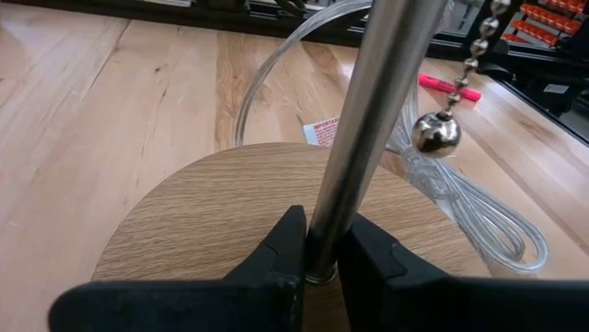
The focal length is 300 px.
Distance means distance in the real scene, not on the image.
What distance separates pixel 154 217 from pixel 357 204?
74mm

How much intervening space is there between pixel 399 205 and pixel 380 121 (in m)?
0.077

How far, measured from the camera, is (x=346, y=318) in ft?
0.305

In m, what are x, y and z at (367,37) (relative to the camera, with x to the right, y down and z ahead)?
(0.013, -0.024, 0.054)

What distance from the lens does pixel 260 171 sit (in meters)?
0.133

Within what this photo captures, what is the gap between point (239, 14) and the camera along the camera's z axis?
1.481 ft

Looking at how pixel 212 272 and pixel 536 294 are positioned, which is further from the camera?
pixel 212 272

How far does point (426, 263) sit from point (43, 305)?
0.653 feet

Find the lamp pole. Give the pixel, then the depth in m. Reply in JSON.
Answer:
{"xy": [363, 138], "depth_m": 0.064}

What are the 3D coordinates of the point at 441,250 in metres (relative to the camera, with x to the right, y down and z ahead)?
(0.056, 0.032, 0.114)

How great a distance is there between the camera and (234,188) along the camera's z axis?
0.123 m

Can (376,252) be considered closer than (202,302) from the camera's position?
No

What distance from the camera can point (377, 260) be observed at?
6.7 cm

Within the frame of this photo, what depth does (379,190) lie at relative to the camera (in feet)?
0.434

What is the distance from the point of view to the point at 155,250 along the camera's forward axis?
0.098 m

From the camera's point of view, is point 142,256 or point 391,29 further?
point 142,256

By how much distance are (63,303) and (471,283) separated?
0.050 metres

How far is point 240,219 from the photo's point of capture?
0.371 feet
